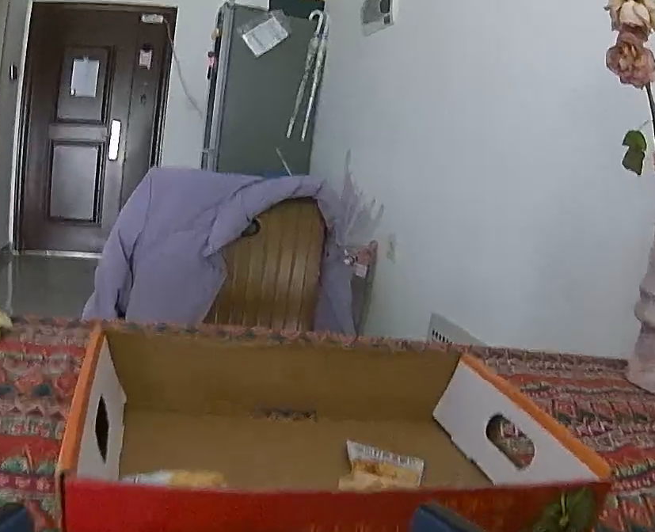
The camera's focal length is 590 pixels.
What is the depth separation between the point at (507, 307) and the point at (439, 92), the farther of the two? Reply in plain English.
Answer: The offset in depth of the point at (439, 92) relative to the point at (507, 307) is 0.42 m.
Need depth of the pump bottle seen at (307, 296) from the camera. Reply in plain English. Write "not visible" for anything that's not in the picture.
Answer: not visible
